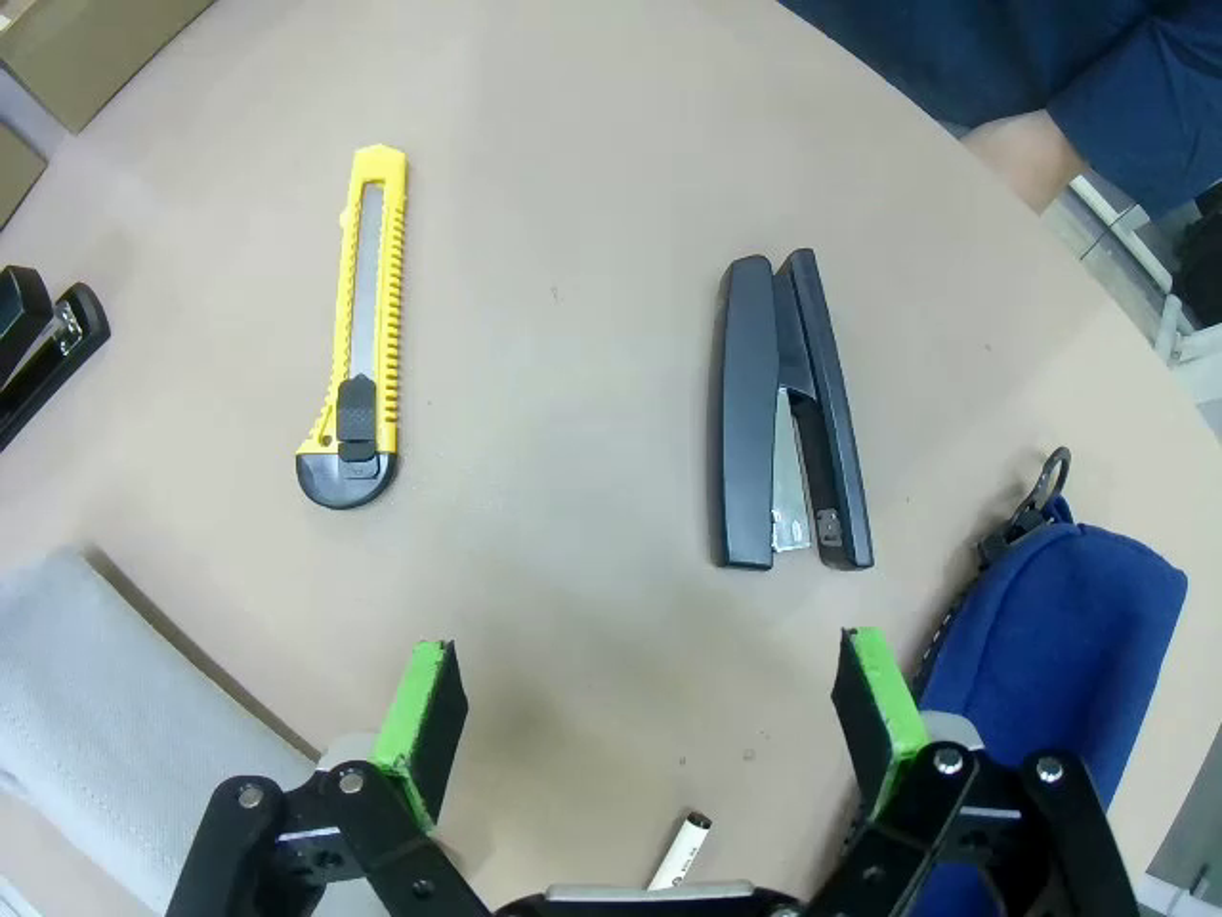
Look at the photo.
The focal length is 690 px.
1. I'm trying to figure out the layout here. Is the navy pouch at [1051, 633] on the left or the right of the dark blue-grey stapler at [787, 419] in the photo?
Right
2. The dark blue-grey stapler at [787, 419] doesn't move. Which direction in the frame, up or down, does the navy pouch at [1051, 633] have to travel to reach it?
Up
